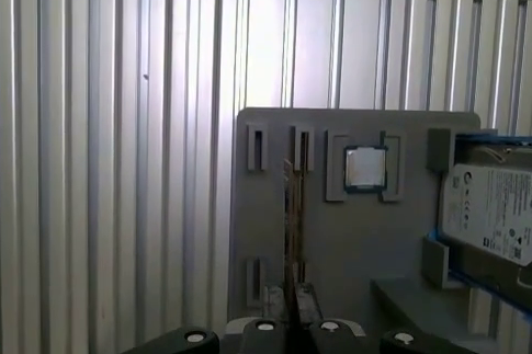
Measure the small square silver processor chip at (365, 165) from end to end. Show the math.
Actual size ≈ 3.6 cm
Edges: (365, 147), (365, 191)
Size in pixels = 191 − 147 = 44 px
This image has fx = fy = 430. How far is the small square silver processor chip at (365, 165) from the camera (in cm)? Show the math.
Depth = focal length × actual size / size in pixels = 430 × 3.6 / 44 = 35.2 cm
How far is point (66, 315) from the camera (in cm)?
36.4
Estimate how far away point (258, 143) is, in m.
0.341
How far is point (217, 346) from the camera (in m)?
0.111
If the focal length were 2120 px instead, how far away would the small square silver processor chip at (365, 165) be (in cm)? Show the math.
Depth = focal length × actual size / size in pixels = 2120 × 3.6 / 44 = 173.5 cm
